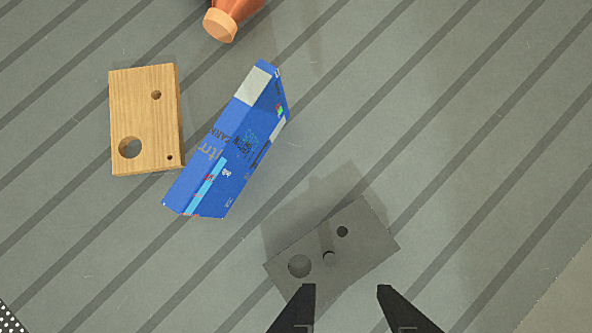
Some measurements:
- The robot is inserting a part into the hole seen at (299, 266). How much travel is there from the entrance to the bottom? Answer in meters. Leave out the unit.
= 0.005
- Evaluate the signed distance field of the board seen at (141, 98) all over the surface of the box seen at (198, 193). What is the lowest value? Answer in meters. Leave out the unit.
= 0.047
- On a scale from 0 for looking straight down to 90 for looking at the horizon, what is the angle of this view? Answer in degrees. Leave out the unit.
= 14
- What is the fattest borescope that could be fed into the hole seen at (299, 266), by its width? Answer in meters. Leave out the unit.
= 0.021
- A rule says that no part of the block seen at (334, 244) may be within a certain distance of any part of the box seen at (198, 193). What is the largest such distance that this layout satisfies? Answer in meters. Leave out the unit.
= 0.061
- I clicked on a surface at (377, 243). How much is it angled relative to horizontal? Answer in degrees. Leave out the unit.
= 0
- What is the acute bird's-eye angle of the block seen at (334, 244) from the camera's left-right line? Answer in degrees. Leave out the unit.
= 34
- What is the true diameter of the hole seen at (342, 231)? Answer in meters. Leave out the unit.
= 0.010
